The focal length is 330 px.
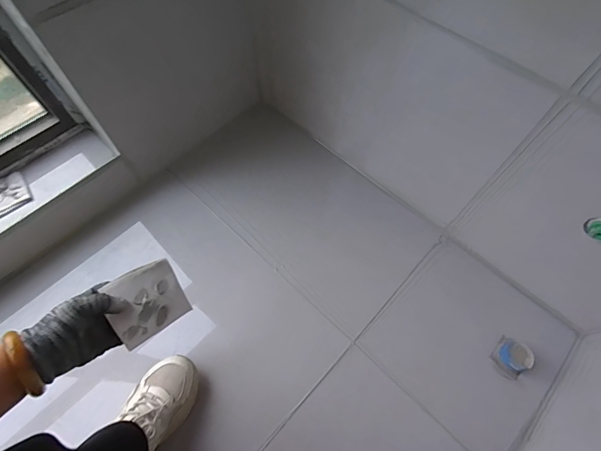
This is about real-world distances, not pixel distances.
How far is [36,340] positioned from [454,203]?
739 mm

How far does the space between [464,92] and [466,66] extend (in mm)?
49

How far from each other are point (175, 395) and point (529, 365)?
2.029 feet

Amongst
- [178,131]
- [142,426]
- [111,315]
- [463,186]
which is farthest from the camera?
[178,131]

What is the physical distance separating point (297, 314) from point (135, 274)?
361mm

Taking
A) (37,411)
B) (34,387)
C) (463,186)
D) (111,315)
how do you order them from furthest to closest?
(37,411) → (463,186) → (111,315) → (34,387)

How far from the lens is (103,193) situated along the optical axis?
745mm

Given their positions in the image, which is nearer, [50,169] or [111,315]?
[111,315]

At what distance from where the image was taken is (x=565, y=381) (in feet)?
1.930

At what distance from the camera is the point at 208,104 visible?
2.713 feet

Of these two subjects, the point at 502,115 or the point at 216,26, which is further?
the point at 216,26

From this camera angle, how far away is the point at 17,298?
0.746 metres

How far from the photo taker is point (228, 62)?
791 mm

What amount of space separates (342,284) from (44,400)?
1.455 meters

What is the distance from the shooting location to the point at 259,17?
2.446 feet

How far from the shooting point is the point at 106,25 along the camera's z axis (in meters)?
0.584

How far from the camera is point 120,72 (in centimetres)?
65.4

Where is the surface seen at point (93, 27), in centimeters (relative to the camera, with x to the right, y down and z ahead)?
(-35.4, -33.9, 56.9)

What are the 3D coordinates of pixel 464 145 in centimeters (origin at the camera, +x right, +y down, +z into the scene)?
(34.5, -16.8, 70.1)

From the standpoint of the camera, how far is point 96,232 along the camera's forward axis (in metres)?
0.788

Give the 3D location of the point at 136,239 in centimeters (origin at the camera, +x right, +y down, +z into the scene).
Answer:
(-52.9, 4.6, 107.0)

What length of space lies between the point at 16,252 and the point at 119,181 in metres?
0.238

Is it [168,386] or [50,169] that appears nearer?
[168,386]
